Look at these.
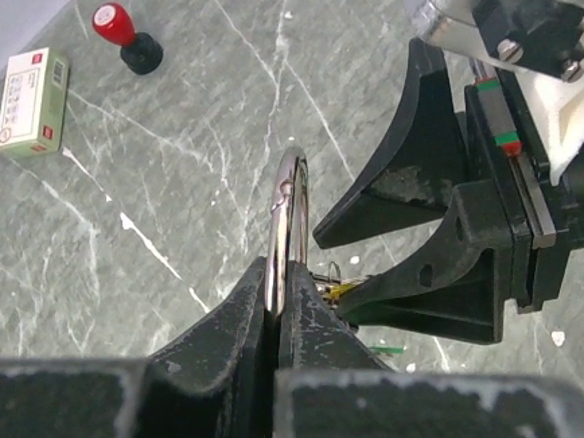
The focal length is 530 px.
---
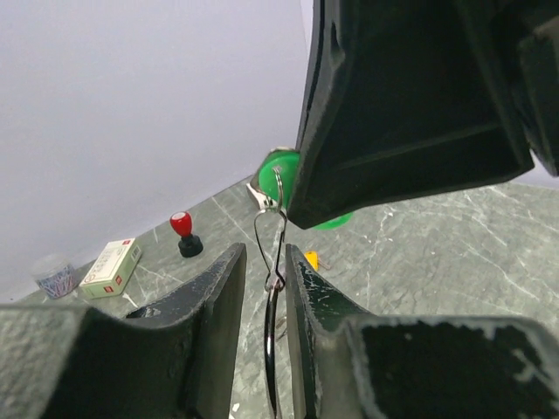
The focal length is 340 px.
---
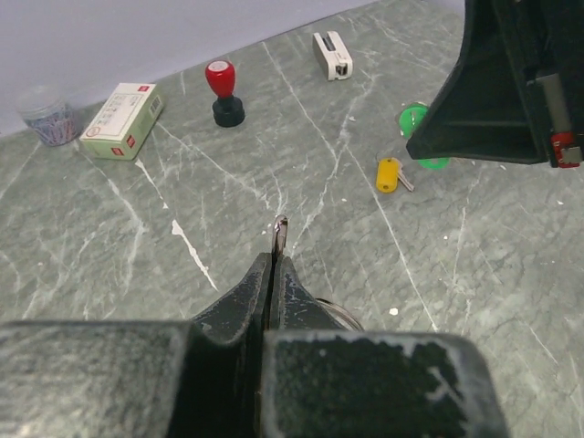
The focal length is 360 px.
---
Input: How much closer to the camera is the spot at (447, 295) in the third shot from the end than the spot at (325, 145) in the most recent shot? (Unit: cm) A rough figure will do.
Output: 23
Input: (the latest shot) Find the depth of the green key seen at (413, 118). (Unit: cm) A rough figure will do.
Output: 22
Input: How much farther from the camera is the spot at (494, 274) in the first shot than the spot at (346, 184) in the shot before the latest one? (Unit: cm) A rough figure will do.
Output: 6
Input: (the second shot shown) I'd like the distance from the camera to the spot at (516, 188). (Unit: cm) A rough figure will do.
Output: 59
